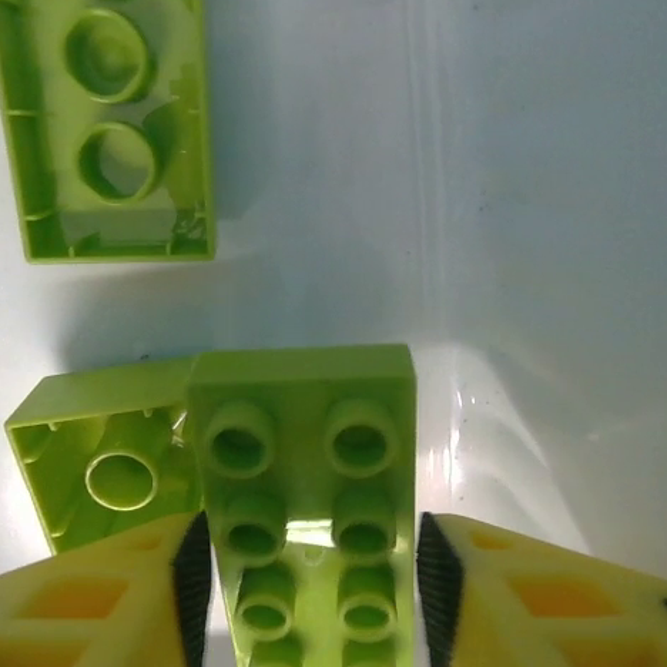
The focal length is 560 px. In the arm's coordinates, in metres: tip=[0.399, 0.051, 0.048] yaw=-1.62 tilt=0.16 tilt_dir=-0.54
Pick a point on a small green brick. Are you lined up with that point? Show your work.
Small green brick: pixel (99, 473)
Where the gripper would land: (315, 542)
Gap right in the image ≈ -0.037 m
Gap up in the image ≈ 0.007 m
Image right, in the arm's axes = (cos(yaw), sin(yaw)) = (cos(-1.62), sin(-1.62)) = (-0.049, -0.999)
Image up, in the arm's axes = (-sin(yaw), cos(yaw)) = (0.999, -0.049)
Move = gap right * image right + gap up * image up = -0.037 * (-0.049, -0.999) + 0.007 * (0.999, -0.049) = (0.009, 0.037) m
New position = tip + move = (0.399, 0.051) + (0.009, 0.037) = (0.408, 0.088) m
Distance to move = sqrt(0.009^2 + 0.037^2) = 0.038 m
Lined up (within 0.02 m)? 0.038 >= 0.02, so no
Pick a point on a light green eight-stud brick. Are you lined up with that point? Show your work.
Light green eight-stud brick: pixel (302, 459)
Where the gripper would land: (315, 542)
Gap right in the image ≈ -0.002 m
Gap up in the image ≈ 0.018 m
Image right, in the arm's axes = (cos(yaw), sin(yaw)) = (cos(-1.62), sin(-1.62)) = (-0.049, -0.999)
Image up, in the arm's axes = (-sin(yaw), cos(yaw)) = (0.999, -0.049)
Move = gap right * image right + gap up * image up = -0.002 * (-0.049, -0.999) + 0.018 * (0.999, -0.049) = (0.018, 0.001) m
New position = tip + move = (0.399, 0.051) + (0.018, 0.001) = (0.417, 0.052) m
Distance to move = sqrt(0.018^2 + 0.001^2) = 0.018 m
Lined up (within 0.02 m)? 0.018 < 0.02, so yes
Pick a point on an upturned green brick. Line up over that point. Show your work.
Upturned green brick: pixel (107, 123)
Where the gripper would land: (315, 542)
Gap right in the image ≈ -0.030 m
Gap up in the image ≈ 0.067 m
Image right, in the arm's axes = (cos(yaw), sin(yaw)) = (cos(-1.62), sin(-1.62)) = (-0.049, -0.999)
Image up, in the arm's axes = (-sin(yaw), cos(yaw)) = (0.999, -0.049)
Move = gap right * image right + gap up * image up = -0.030 * (-0.049, -0.999) + 0.067 * (0.999, -0.049) = (0.068, 0.027) m
New position = tip + move = (0.399, 0.051) + (0.068, 0.027) = (0.467, 0.078) m
Distance to move = sqrt(0.068^2 + 0.027^2) = 0.073 m
Lined up before moving (within 0.02 m)? 0.073 >= 0.02, so no
